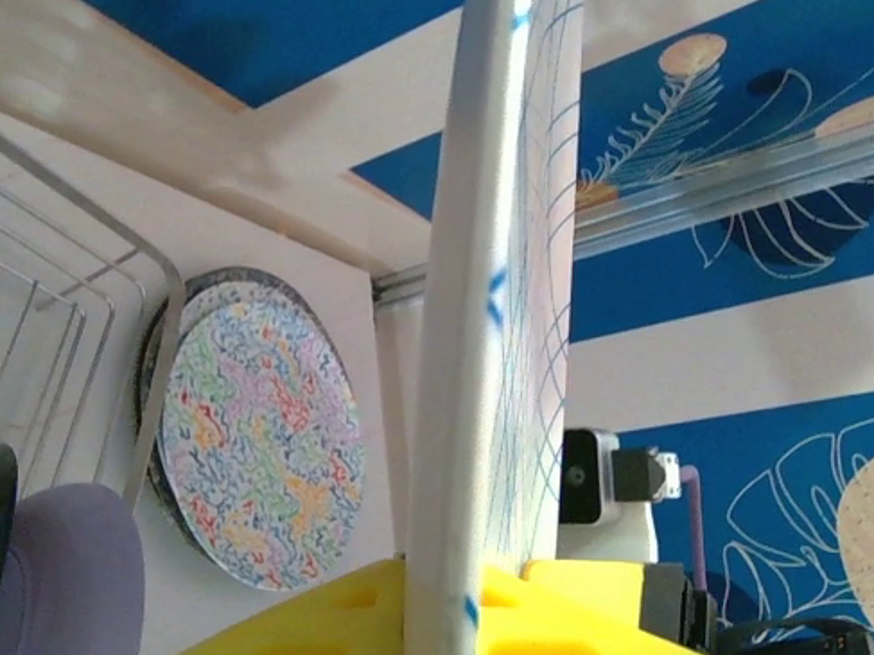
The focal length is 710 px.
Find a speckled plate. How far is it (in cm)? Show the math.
Pixel: (262, 453)
Opposite edges: (249, 584), (274, 294)
Span in pixels = √((274 − 249)² + (584 − 294)²) = 291 px
Actual span ≈ 26.4 cm
Depth = focal length × actual span ÷ span in pixels = 710 × 26.4 ÷ 291 = 64.4 cm
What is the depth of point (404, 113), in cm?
58.5
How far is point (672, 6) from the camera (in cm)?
48.9
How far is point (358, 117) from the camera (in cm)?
58.4
